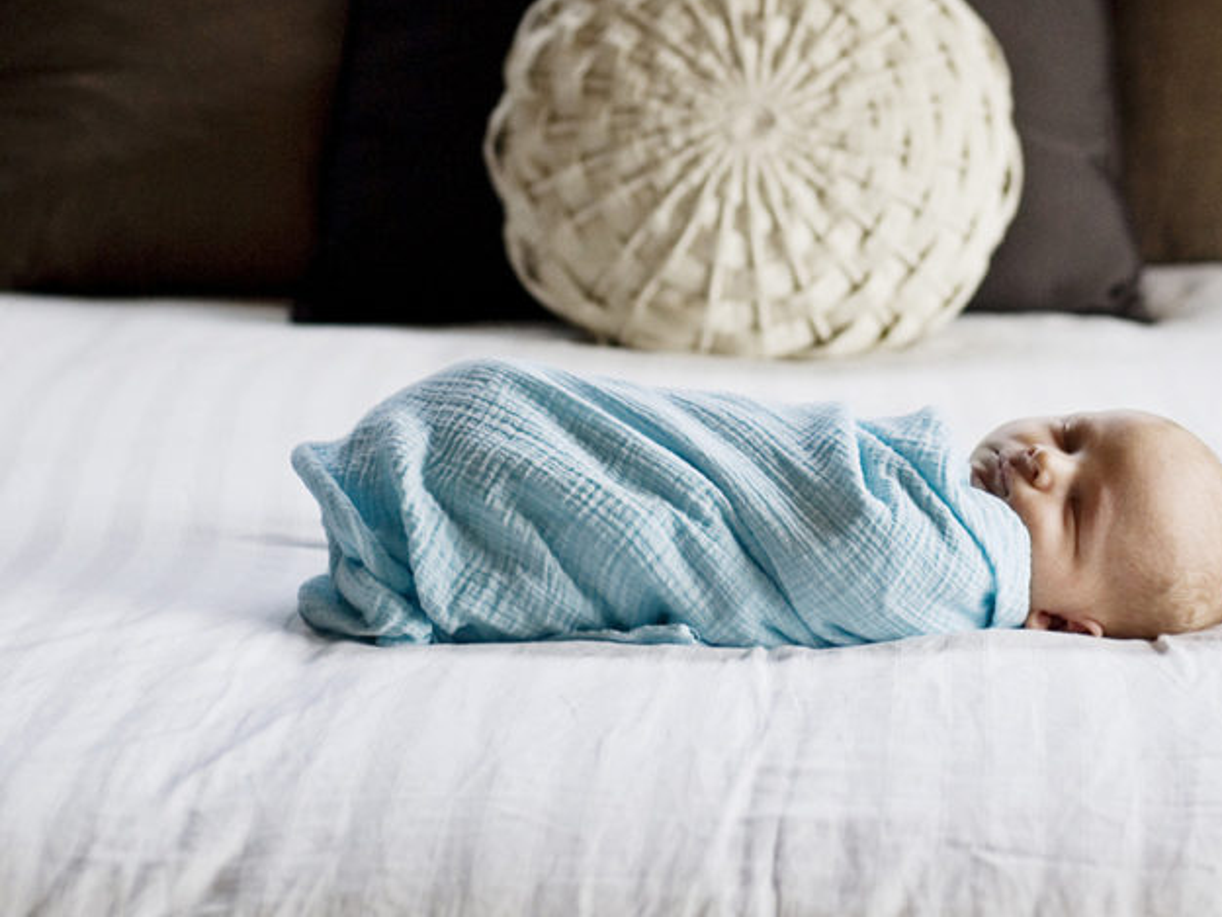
Which is further into the scene, the round crocheted pillow located at (755, 133) or the sleeping baby located at (753, 519)?
A. the round crocheted pillow B. the sleeping baby

A.

